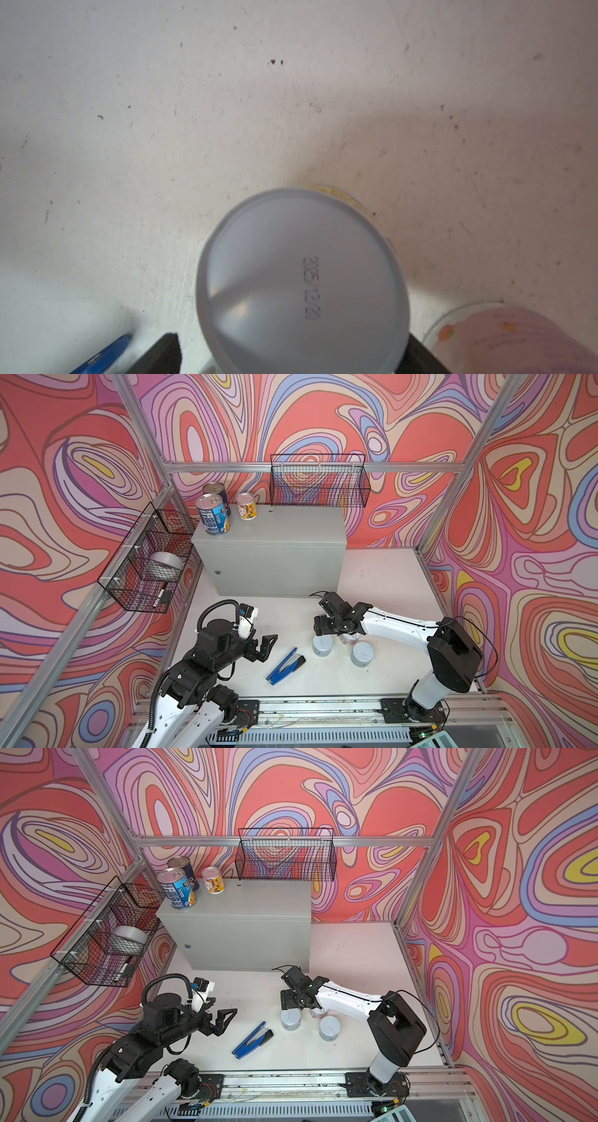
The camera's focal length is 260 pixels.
| viewer distance to the yellow-labelled can at 303,301 | 9 centimeters |
| the spot at pixel 0,310 observed depth | 20 centimeters |
| the spot at pixel 593,208 depth estimate | 13 centimeters |
